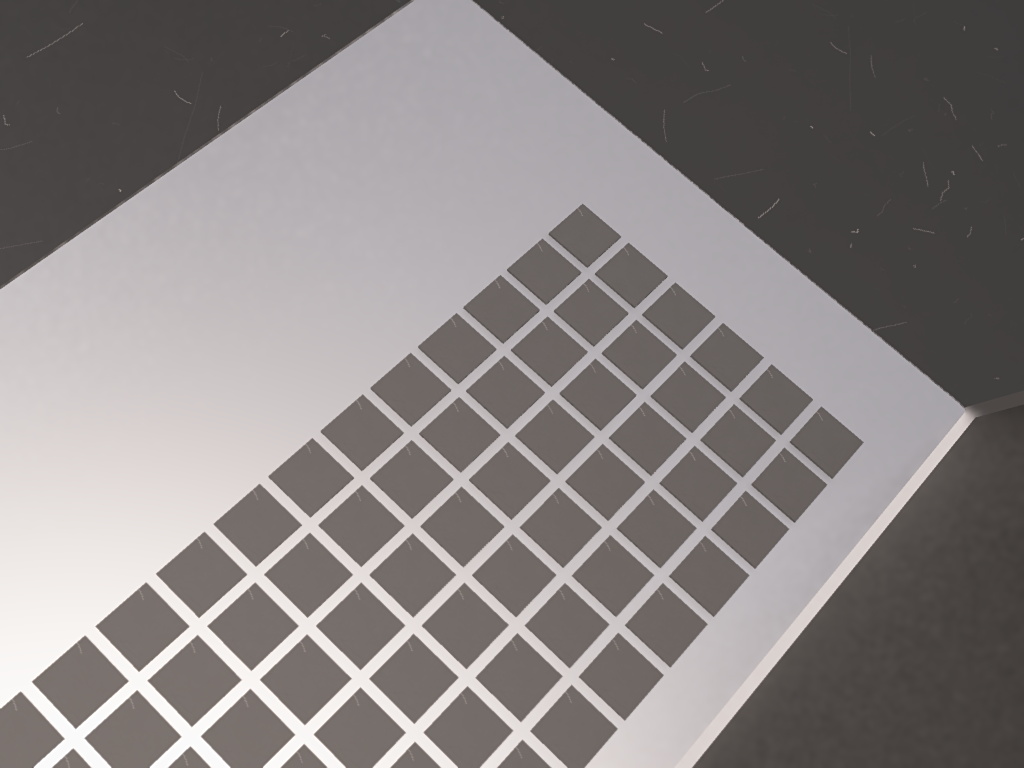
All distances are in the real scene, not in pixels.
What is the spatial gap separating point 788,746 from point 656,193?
0.18 meters

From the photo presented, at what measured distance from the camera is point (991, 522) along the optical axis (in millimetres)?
299

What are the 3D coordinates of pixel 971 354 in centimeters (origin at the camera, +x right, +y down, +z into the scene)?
(14.7, -0.9, 39.7)

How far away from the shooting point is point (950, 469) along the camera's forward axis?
343 mm

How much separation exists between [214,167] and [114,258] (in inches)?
1.65

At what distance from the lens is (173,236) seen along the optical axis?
356 mm

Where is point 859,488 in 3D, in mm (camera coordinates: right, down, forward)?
(100, 30, 355)

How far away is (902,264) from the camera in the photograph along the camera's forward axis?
0.41 m

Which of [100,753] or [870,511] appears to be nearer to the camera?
[100,753]

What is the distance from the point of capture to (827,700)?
11.17 inches

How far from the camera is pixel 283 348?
1.135 ft

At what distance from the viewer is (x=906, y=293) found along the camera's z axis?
15.87 inches

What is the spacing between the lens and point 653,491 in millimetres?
344

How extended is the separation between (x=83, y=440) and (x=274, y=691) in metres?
0.08

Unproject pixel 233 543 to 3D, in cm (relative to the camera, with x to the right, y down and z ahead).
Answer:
(-7.2, 4.1, 31.9)

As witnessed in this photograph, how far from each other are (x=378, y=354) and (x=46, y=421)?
0.09m

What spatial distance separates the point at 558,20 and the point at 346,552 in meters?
0.21

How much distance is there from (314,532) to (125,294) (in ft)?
0.29

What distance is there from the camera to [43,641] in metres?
0.30

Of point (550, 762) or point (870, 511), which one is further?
point (870, 511)

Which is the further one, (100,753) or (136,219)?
(136,219)
